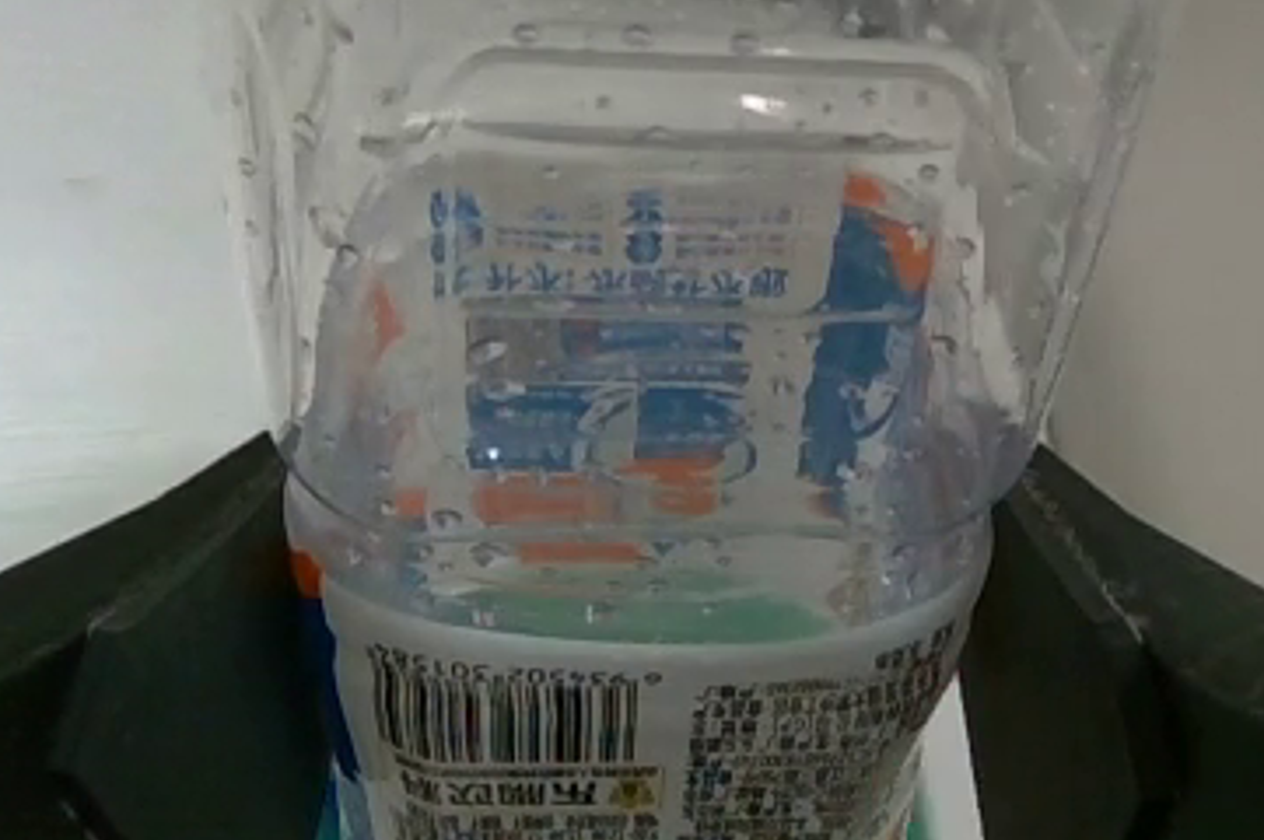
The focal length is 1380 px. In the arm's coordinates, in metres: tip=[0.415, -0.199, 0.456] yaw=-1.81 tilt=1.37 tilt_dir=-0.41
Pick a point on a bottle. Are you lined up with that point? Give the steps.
Bottle: at (635, 334)
Where the gripper would land, going straight down: (655, 430)
Offset right in the image ≈ -0.018 m
Offset up in the image ≈ 0.001 m
Image right, in the arm's axes = (cos(yaw), sin(yaw)) = (cos(-1.81), sin(-1.81)) = (-0.237, -0.972)
Image up, in the arm's axes = (-sin(yaw), cos(yaw)) = (0.972, -0.237)
Move = offset right × image right + offset up × image up = -0.018 × (-0.237, -0.972) + 0.001 × (0.972, -0.237) = (0.005, 0.017) m
New position = tip + move = (0.415, -0.199) + (0.005, 0.017) = (0.420, -0.182) m
Distance to move = √(0.005² + 0.017²) = 0.018 m
Lined up (within 0.02 m)? 0.018 < 0.02, so yes
